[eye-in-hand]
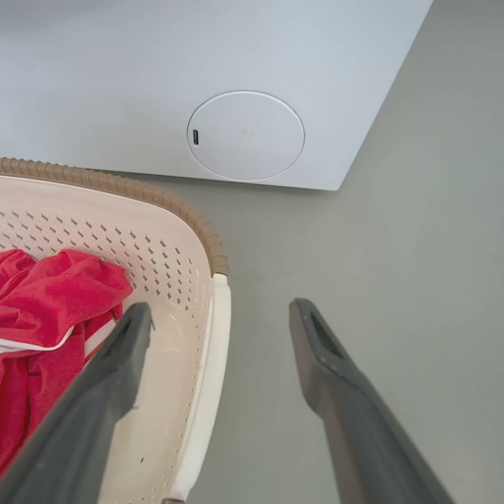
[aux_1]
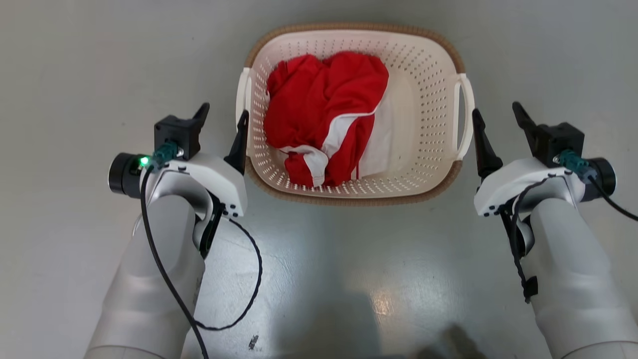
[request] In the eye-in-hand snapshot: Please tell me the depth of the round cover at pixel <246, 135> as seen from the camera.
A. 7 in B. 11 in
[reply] B.
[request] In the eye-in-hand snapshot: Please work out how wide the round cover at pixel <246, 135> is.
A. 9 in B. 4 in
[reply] B.
